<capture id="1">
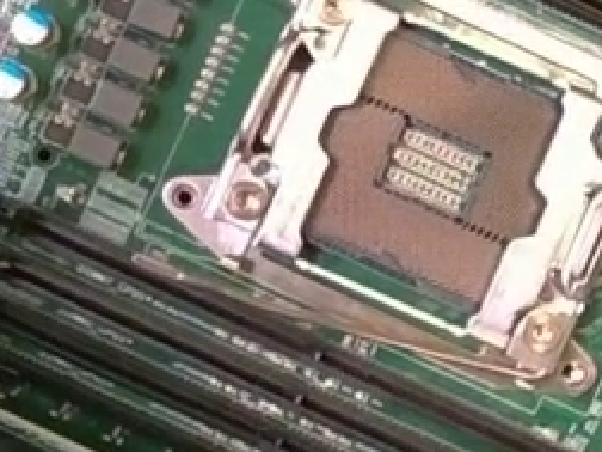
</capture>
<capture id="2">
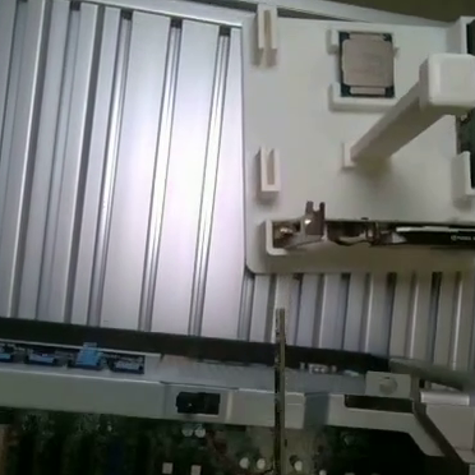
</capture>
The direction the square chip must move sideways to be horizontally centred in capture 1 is left.
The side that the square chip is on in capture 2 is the right.
